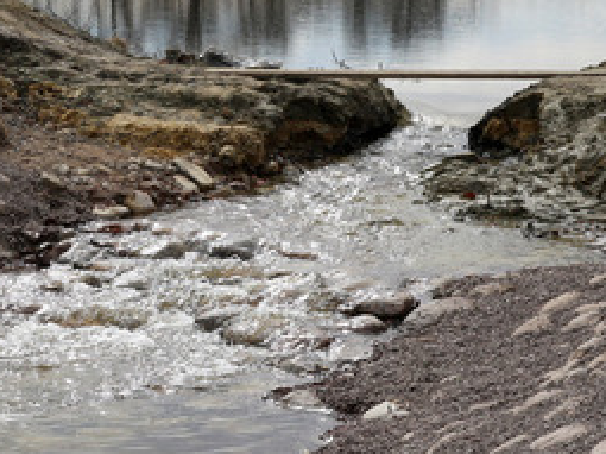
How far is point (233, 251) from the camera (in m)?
8.672
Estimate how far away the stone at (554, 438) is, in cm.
475.0
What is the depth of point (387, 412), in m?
5.996
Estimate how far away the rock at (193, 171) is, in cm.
1043.8
